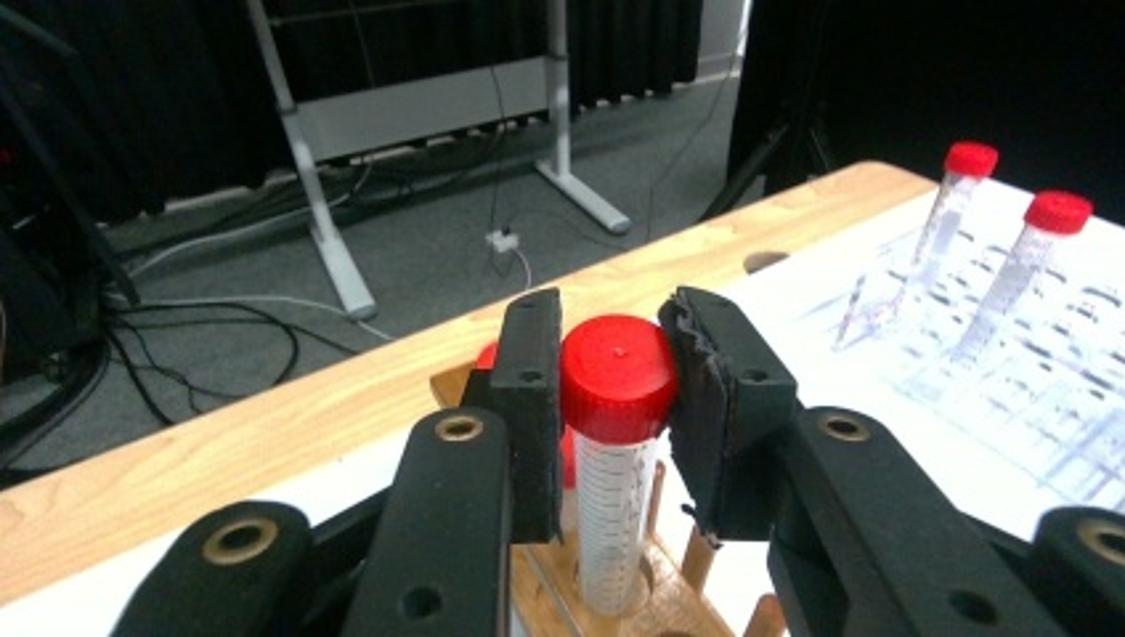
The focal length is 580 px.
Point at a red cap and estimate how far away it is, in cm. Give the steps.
Location: (619, 367)
Edge pixels: (618, 317), (618, 441)
Size in the image = 441 - 317 = 124 px
Physical size ≈ 1.9 cm
Distance from the camera = focal length * physical size / size in the image = 580 * 1.9 / 124 = 8.9 cm
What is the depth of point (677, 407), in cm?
8.7
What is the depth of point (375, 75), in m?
1.780
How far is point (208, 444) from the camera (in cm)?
33.8
